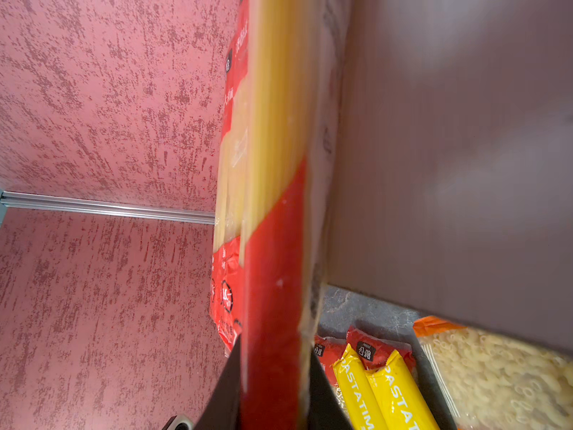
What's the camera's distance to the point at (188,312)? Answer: Maybe 80.1 cm.
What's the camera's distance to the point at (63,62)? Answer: Maybe 31.4 cm.
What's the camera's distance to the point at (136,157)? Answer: Maybe 53.8 cm.
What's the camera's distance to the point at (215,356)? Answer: Maybe 79.7 cm.
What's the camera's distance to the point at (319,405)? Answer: Maybe 6.4 cm.
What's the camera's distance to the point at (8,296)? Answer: Maybe 62.3 cm.
